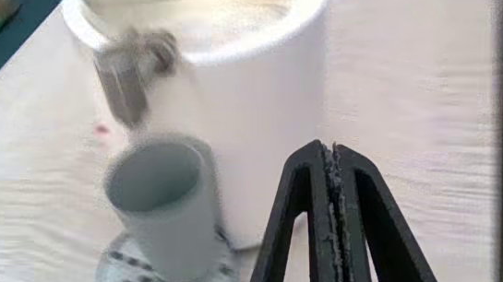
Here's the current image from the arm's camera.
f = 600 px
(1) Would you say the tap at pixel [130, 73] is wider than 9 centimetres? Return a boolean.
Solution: false
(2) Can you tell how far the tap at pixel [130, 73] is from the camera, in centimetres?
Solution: 38.4 centimetres or so.
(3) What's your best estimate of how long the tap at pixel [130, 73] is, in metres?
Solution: I make the tap at pixel [130, 73] about 0.057 metres.
